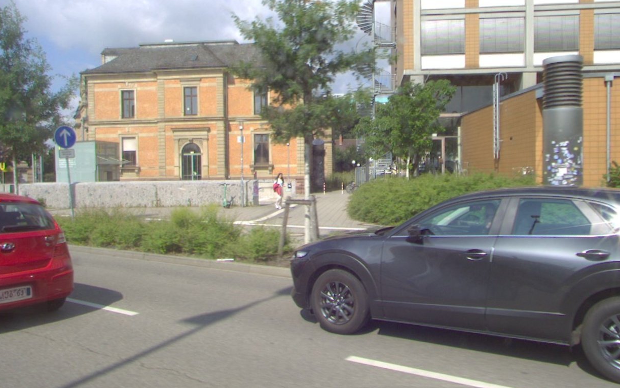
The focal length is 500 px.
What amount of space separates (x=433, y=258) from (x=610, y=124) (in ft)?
56.2

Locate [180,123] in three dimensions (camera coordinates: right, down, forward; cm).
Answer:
(-1150, -599, 4436)

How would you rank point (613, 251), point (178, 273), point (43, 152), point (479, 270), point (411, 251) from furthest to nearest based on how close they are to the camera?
point (43, 152)
point (178, 273)
point (411, 251)
point (479, 270)
point (613, 251)

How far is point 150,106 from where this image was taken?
149 ft

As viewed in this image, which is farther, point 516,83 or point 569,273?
point 516,83

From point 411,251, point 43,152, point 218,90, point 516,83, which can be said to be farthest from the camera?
point 218,90

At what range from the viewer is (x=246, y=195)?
25.3 metres

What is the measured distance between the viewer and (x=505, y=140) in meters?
24.7

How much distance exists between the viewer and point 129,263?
10.1 m

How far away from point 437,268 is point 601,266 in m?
1.35

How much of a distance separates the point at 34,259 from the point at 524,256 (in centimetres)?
506

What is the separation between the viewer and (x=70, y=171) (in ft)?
122

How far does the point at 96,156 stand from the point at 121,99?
36.1ft

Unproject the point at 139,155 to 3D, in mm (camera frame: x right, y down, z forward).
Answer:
(-15505, -3325, 45730)

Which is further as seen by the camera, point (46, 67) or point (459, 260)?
point (46, 67)

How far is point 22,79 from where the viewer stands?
16.0 m

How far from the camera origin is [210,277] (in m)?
8.56

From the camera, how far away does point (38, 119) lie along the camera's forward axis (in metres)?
16.0

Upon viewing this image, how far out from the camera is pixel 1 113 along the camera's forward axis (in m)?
15.4

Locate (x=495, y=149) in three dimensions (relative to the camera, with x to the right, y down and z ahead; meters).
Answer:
(9.54, -2.22, 25.40)

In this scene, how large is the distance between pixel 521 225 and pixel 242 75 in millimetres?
6180

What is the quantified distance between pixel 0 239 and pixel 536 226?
534 cm

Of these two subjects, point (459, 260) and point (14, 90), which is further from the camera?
point (14, 90)
